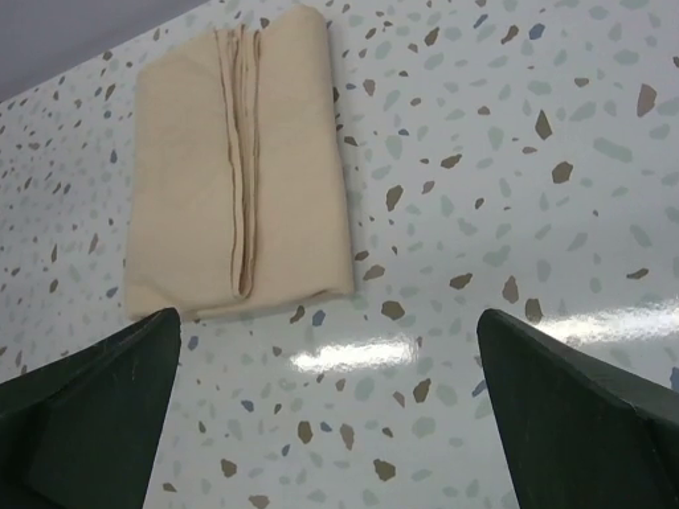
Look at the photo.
Depth-wise, which is further back, point (469, 489) or point (418, 138)? Tell me briefly.
=> Point (418, 138) is the farther one.
Tell me how far it is between point (274, 265) and point (418, 138). (in inches) Tell me briefly.
=> Close to 6.9 inches.
Of point (274, 265) and point (152, 126), which is a longer way from the camera? Tell me briefly.
=> Point (152, 126) is further away.
Is point (452, 280) less than 11 inches out from the lens?
=> no
I need to know: is point (452, 175) over 30 inches from the camera?
=> no
What is the distance between the camera and point (283, 440), in inches? Tell me briefly.
=> Close to 17.8 inches.
